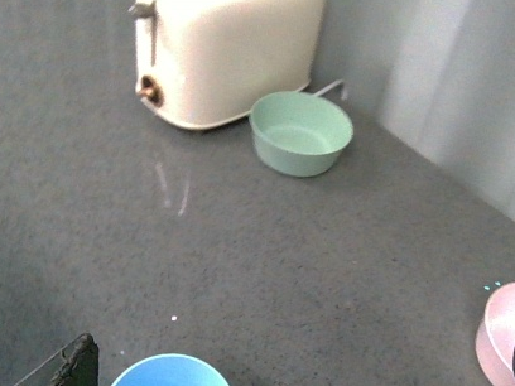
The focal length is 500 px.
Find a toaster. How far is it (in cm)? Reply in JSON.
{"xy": [221, 40], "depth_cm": 54.7}
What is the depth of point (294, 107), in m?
0.653
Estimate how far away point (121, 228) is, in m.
0.501
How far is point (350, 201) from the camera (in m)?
0.584
